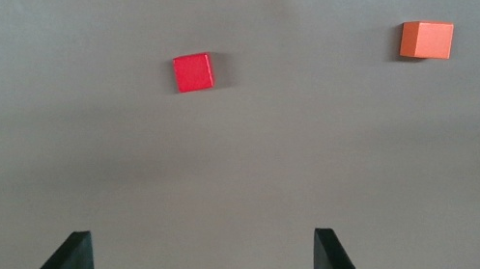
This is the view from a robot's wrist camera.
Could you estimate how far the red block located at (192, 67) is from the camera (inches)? The depth is 20.6 inches.
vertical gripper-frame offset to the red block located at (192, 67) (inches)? Nudge it 2.7 inches up.
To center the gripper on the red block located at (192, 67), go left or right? It's left for the red block located at (192, 67).
